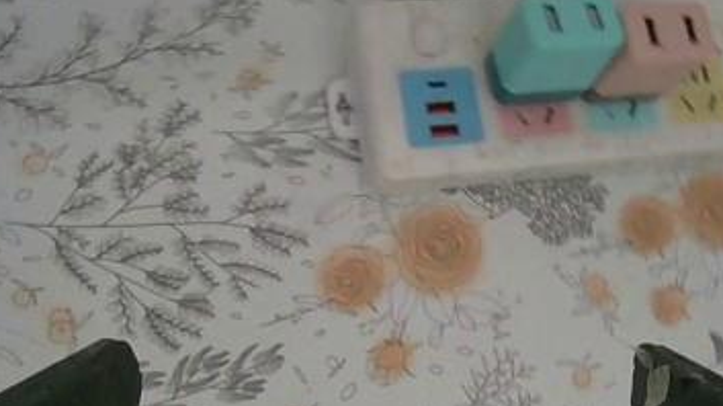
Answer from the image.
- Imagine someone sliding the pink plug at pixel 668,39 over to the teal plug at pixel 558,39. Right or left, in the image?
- Left.
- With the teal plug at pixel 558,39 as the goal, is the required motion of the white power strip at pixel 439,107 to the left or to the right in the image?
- Right.
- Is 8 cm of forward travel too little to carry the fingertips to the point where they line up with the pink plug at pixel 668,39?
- Yes.
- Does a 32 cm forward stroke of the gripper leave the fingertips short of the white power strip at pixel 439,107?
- No.
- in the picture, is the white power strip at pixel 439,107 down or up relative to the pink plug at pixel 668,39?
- Down.
